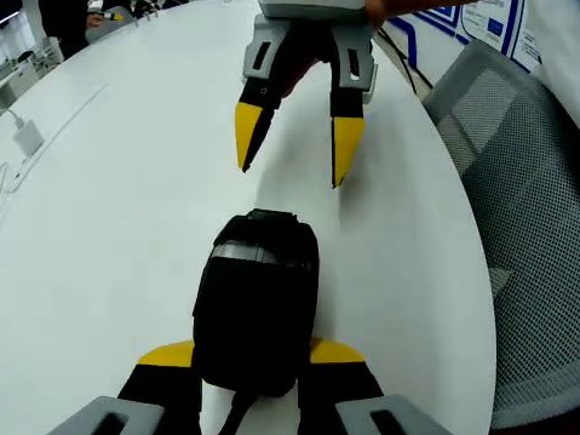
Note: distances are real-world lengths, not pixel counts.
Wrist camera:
Going straight from the spot at 149,250 to the spot at 388,298 covers 18 centimeters.
Going straight from the spot at 177,154 to the spot at 389,326 covers 25 centimeters.
Going straight from the spot at 449,207 to the spot at 360,309 covers 15 centimeters.
